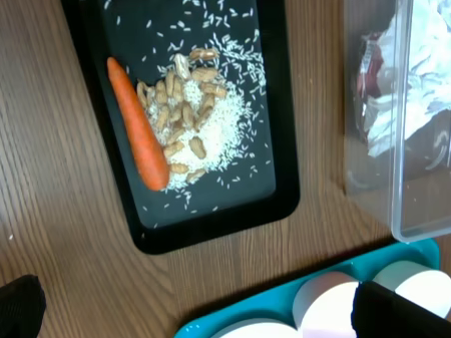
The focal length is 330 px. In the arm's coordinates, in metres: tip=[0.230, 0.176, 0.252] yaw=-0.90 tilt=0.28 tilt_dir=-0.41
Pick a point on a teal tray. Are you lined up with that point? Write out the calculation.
Teal tray: pixel (269, 304)
Where the gripper would land: (139, 136)
Error right in the picture ≈ 0.165 m
Error up in the picture ≈ -0.244 m
Picture right, in the arm's axes = (cos(yaw), sin(yaw)) = (cos(-0.90), sin(-0.90)) = (0.622, -0.783)
Picture up, in the arm's axes = (-sin(yaw), cos(yaw)) = (0.783, 0.622)
Move = error right * picture right + error up * picture up = 0.165 * (0.622, -0.783) + (-0.244) * (0.783, 0.622) = (-0.088, -0.281) m
Goal = tip + move = (0.230, 0.176) + (-0.088, -0.281) = (0.142, -0.105) m
Distance to move = sqrt((-0.088)^2 + (-0.281)^2) = 0.294 m
Lined up (within 0.02 m)? 0.294 >= 0.02, so no
